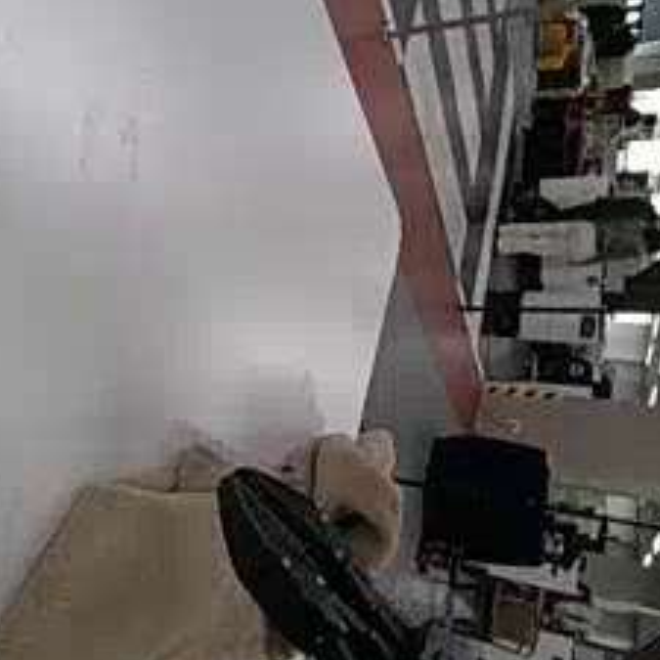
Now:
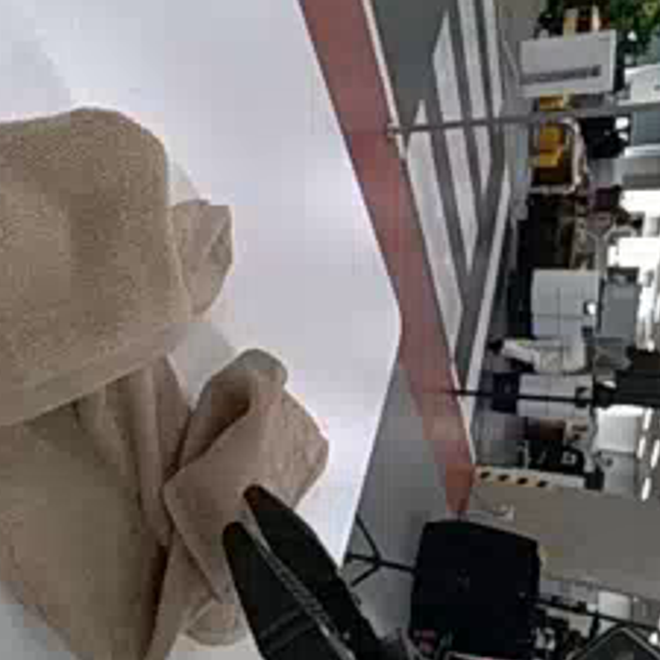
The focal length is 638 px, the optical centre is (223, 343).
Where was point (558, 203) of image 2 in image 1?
[565, 107]
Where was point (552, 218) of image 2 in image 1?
[559, 123]
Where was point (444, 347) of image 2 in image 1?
[448, 262]
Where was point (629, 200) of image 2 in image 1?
[639, 101]
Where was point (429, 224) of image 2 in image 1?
[430, 131]
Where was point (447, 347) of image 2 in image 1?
[451, 262]
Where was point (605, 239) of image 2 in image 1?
[614, 143]
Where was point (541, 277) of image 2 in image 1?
[547, 185]
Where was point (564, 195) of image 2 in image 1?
[572, 98]
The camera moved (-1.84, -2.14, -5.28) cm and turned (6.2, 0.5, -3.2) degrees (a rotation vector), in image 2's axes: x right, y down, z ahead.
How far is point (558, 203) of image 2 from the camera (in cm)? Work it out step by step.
Same point in image 1: (565, 107)
Lens distortion: small
Corrected for the turn = (565, 107) rotated by (-6.2, -0.5, 3.2) degrees = (558, 202)
Parallax in y = 202 - 203 = -1 px, too small to triangulate
Depth by eye ≈ 805.3 cm
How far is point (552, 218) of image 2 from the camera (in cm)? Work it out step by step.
Same point in image 1: (559, 123)
Lens distortion: small
Corrected for the turn = (559, 123) rotated by (-6.2, -0.5, 3.2) degrees = (552, 217)
Parallax in y = 217 - 218 = -1 px, too small to triangulate
Depth by eye ≈ 805.0 cm
